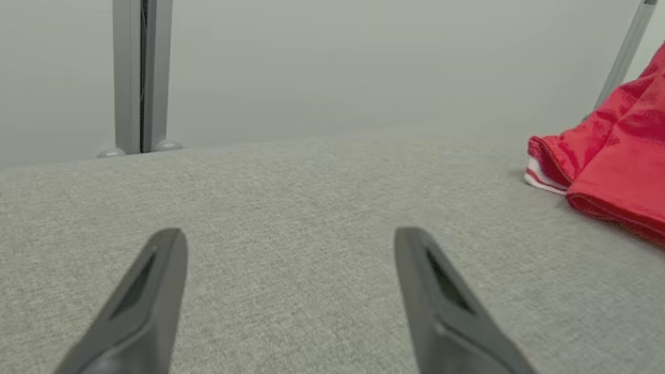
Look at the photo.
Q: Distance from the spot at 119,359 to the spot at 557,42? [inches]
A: 42.3 inches.
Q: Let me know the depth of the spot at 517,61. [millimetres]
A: 965 millimetres.
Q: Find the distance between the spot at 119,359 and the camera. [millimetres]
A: 73 millimetres.
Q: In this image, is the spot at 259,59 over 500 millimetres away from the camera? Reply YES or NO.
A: YES.
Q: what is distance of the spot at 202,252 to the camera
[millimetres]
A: 229 millimetres.
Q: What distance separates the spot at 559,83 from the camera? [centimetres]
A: 107.4 centimetres.
